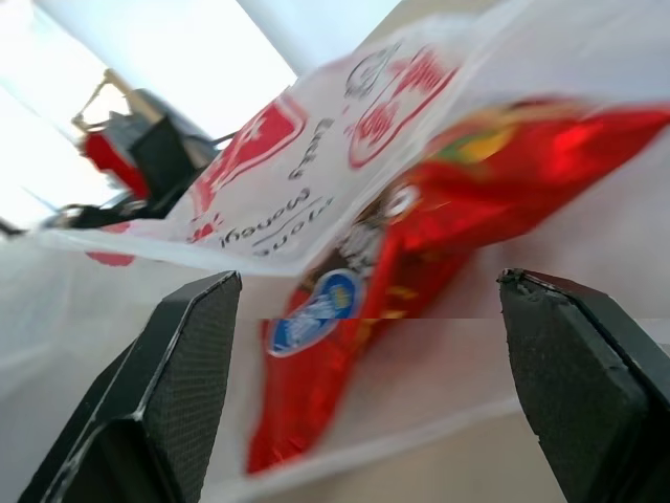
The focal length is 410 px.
Report the depth value at pixel (325, 248). Use cm.
=> 18 centimetres
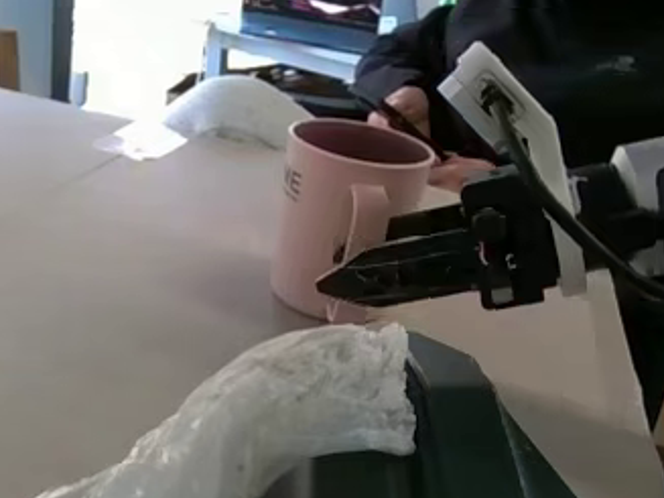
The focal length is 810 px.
Report the depth value at pixel (466, 362). Use cm.
=> 8 centimetres
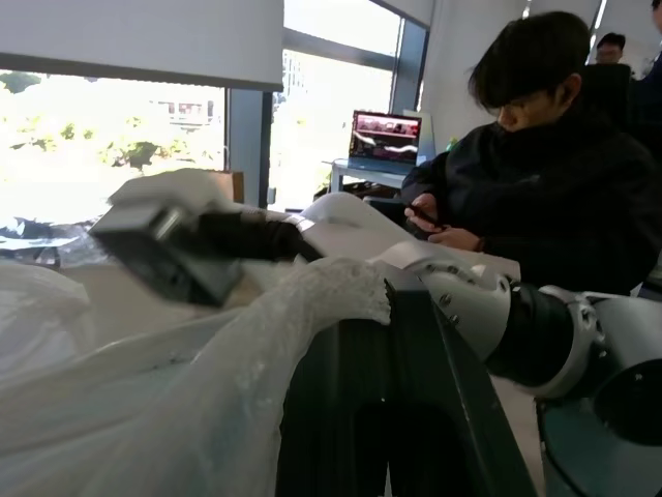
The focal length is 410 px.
Report the depth value at pixel (307, 338). Use cm.
=> 7 centimetres
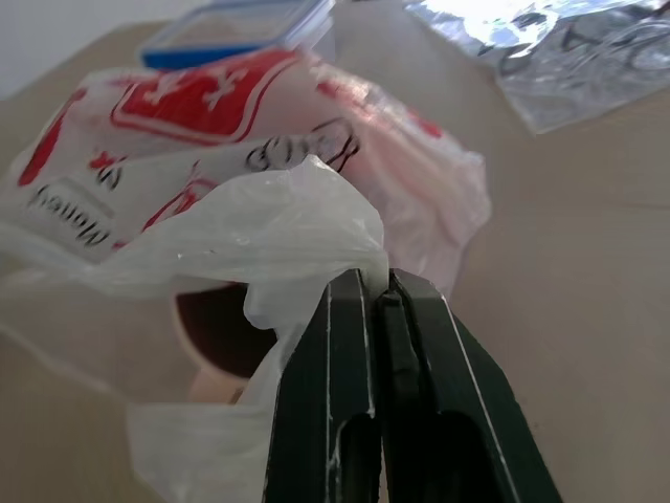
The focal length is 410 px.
Report the depth value at pixel (418, 364). Use cm.
=> 6 centimetres
